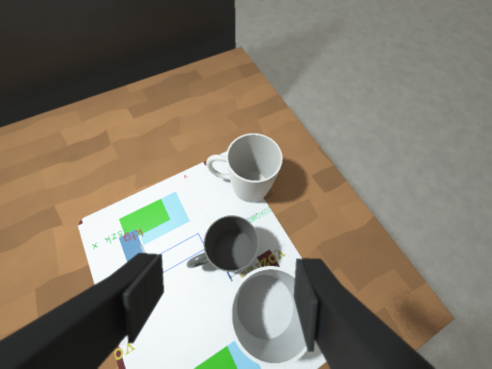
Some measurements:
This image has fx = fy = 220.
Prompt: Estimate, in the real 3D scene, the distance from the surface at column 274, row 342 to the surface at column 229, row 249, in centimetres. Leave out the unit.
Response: 14.8

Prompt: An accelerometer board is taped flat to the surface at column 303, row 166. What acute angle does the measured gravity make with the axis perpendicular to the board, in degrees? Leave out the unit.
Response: 0

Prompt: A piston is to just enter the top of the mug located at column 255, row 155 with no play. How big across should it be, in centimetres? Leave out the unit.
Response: 7.9

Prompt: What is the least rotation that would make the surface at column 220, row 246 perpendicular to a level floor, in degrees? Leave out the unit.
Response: 89

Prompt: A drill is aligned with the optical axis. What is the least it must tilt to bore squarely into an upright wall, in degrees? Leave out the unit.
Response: 67

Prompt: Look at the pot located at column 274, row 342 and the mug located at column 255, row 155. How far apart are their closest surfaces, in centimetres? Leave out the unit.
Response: 11.1

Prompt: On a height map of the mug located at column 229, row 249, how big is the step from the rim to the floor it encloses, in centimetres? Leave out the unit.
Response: 7.9

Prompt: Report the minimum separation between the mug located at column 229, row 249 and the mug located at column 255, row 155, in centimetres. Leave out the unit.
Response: 4.4

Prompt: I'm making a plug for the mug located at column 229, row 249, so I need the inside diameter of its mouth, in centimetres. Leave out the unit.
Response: 7.4

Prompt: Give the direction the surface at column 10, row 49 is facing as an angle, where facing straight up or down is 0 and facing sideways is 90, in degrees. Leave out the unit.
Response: 90

